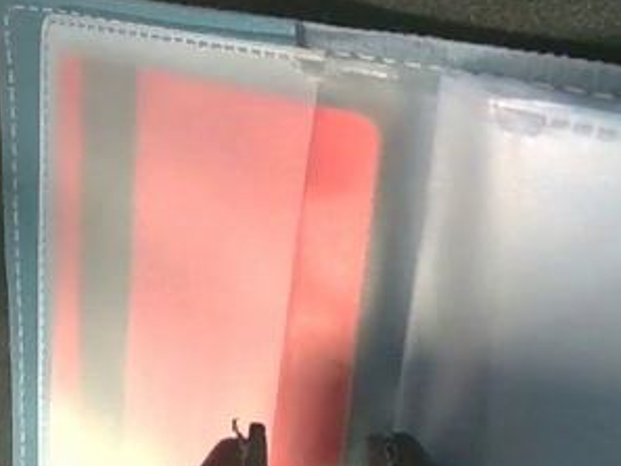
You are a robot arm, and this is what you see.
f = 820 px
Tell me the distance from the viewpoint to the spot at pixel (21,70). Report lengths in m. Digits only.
0.122
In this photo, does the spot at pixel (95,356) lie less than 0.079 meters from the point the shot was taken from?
No.
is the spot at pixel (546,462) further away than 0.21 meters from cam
No.
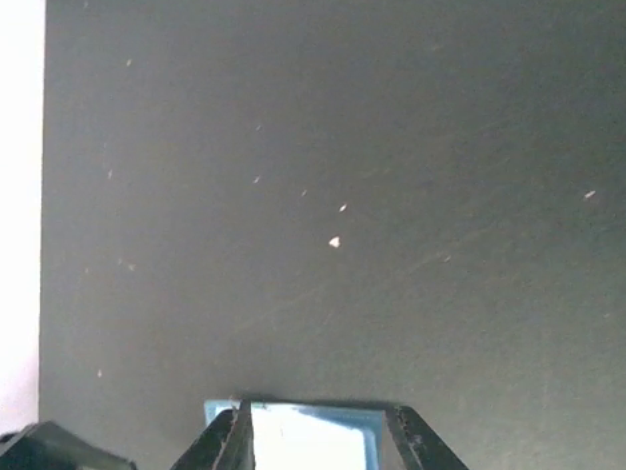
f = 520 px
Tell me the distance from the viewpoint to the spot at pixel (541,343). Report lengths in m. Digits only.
0.181
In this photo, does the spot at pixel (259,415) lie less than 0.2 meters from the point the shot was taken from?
No.
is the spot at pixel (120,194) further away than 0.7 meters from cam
No.
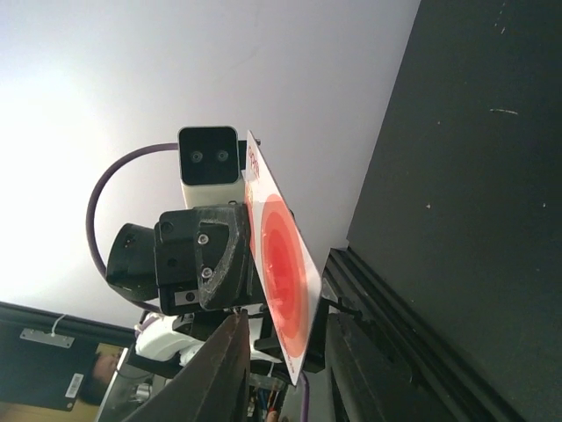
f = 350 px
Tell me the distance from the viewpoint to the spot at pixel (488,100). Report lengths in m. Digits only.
0.353
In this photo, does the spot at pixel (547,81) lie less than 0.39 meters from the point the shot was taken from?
Yes.
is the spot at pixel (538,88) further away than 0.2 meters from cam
Yes.
